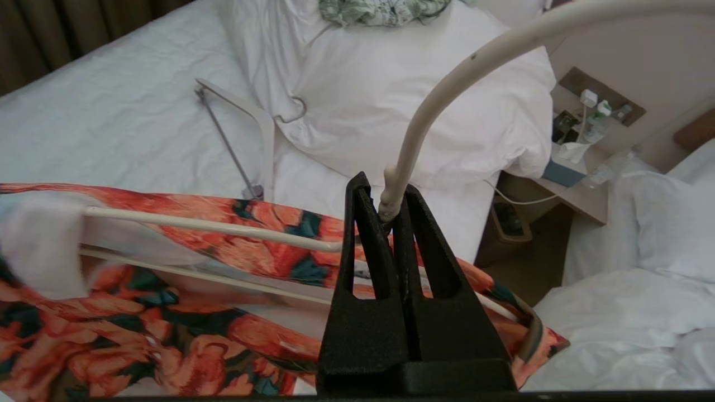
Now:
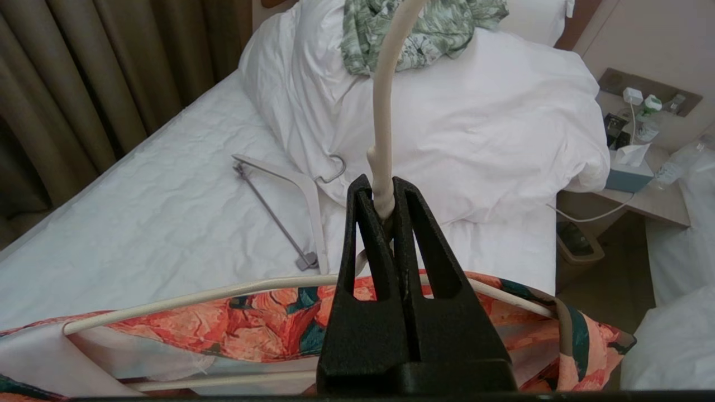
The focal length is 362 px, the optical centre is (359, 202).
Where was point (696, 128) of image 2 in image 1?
[635, 139]
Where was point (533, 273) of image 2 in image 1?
[463, 241]
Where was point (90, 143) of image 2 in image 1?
[43, 38]
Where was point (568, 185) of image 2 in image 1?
[509, 167]
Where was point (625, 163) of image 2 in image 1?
[566, 158]
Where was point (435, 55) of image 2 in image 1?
[407, 17]
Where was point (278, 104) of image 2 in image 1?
[250, 35]
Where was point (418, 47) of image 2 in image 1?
[392, 5]
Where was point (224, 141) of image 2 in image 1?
[189, 63]
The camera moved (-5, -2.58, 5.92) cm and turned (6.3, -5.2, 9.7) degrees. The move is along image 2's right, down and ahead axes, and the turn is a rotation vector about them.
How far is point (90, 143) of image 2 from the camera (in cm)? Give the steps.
In image 1: (43, 38)
Lens distortion: small
With the camera's turn undone = (43, 38) rotated by (-6.3, 5.2, -9.7) degrees = (89, 140)
Parallax in y = 140 - 143 = -3 px, too small to triangulate
Depth by eye ≈ 145.8 cm
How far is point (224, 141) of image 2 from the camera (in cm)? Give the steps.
In image 1: (189, 63)
Lens distortion: small
With the camera's turn undone = (189, 63) rotated by (-6.3, 5.2, -9.7) degrees = (216, 137)
Parallax in x = 216 - 224 = -8 px, too small to triangulate
Depth by eye ≈ 107.7 cm
